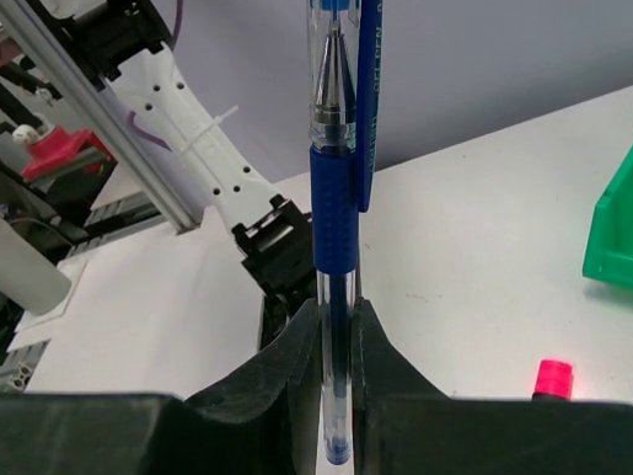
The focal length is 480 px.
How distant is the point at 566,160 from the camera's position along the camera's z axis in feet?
1.886

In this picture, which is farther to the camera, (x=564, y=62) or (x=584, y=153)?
(x=564, y=62)

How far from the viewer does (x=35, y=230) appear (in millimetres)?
2537

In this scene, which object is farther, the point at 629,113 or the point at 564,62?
the point at 564,62

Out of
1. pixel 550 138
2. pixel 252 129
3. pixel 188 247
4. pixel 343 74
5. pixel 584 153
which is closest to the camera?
pixel 343 74

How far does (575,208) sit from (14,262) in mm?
811

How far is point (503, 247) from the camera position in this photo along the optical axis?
20.45 inches

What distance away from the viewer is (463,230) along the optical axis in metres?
0.565

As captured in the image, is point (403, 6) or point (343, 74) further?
point (403, 6)

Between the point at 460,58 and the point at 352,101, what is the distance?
64.0cm

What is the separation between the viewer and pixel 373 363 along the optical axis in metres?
0.091

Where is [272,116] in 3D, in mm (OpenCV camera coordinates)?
(-65, -180, 730)

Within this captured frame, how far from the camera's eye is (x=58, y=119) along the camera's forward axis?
136.0 cm

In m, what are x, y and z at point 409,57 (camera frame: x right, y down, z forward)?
(0.129, -0.248, 0.660)

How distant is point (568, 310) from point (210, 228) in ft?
1.864

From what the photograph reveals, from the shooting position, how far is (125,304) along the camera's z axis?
758 millimetres

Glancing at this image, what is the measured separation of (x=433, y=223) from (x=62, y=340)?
0.585 metres

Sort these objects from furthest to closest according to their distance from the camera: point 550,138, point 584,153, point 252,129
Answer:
point 252,129 → point 550,138 → point 584,153

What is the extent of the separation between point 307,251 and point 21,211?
2.510 meters

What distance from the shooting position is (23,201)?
8.169 ft

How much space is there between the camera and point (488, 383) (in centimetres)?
41.6

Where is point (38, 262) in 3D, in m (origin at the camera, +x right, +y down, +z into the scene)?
(-0.454, 0.042, 0.825)

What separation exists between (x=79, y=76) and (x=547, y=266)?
635mm
